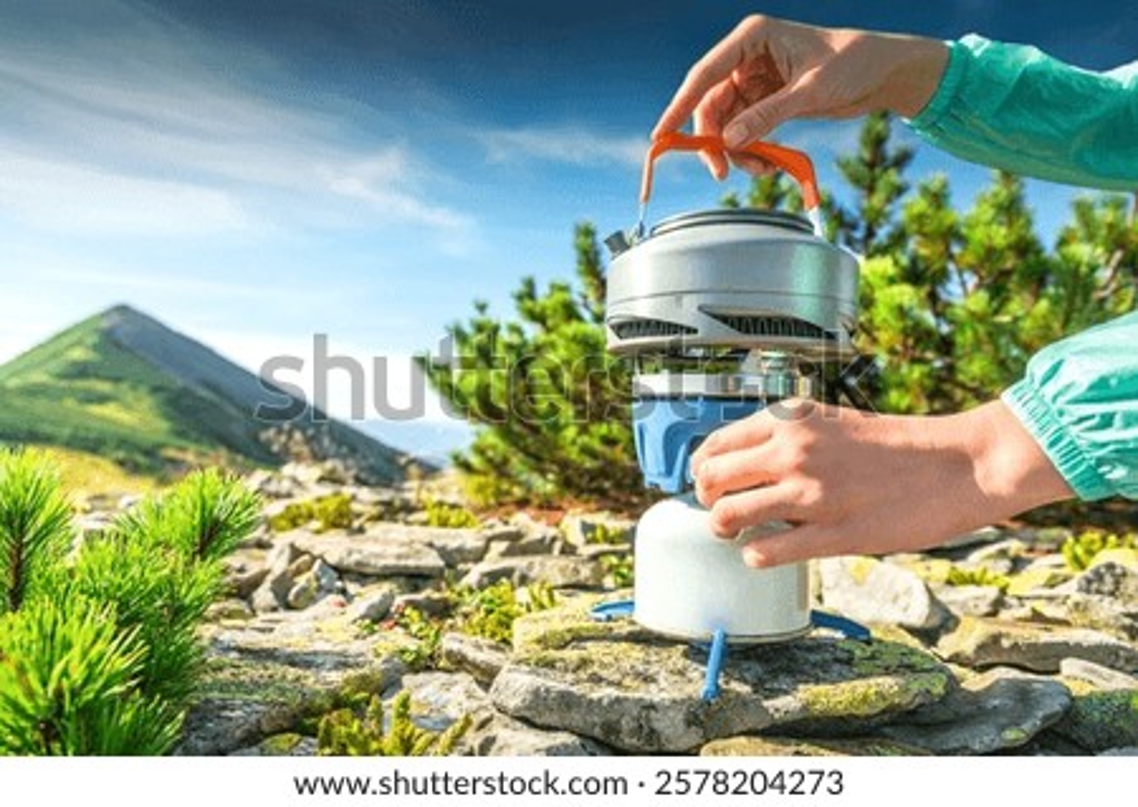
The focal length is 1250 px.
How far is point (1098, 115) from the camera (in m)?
0.85
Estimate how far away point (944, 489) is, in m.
0.53
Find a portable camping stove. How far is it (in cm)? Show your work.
Pixel: (716, 373)
Endpoints: (706, 696), (752, 145)
Span in the image = sqrt((752 - 706)^2 + (696 - 145)^2) = 553 px
Real span: about 34.0 cm
Depth = focal length * real span / span in the image = 1250 * 34.0 / 553 = 76.9 cm
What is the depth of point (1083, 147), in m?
0.86
